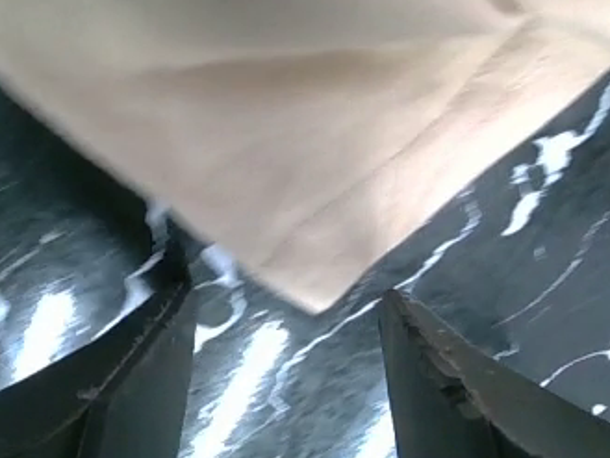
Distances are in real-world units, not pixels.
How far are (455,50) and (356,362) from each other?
3.23 inches

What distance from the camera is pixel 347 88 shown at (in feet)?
0.423

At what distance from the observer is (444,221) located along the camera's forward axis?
157 mm

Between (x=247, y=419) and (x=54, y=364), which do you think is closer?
(x=54, y=364)

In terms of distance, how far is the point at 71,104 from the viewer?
0.120 m

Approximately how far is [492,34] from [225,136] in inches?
2.00

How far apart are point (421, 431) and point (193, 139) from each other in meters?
0.063

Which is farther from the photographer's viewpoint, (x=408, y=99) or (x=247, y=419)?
(x=247, y=419)

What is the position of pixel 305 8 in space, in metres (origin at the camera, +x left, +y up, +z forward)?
(0.000, 0.036, 0.116)

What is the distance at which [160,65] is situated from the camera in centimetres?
12.0

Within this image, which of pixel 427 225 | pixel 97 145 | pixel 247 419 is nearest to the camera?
pixel 97 145

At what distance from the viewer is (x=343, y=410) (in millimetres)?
188

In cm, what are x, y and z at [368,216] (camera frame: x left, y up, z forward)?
(-1.3, 0.3, 14.7)

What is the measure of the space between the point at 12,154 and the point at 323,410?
0.102m

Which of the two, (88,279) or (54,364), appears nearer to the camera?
(54,364)

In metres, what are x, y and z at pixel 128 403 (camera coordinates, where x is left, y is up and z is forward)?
(0.024, -0.024, 0.099)

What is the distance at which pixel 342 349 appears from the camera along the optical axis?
0.568ft

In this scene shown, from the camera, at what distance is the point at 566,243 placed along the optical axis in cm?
17.1

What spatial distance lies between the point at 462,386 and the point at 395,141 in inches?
2.24

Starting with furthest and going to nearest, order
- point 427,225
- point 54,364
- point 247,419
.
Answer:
point 247,419 → point 427,225 → point 54,364

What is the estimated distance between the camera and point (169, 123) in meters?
0.126

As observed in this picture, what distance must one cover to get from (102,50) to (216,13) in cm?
1.9

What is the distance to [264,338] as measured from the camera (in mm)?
164
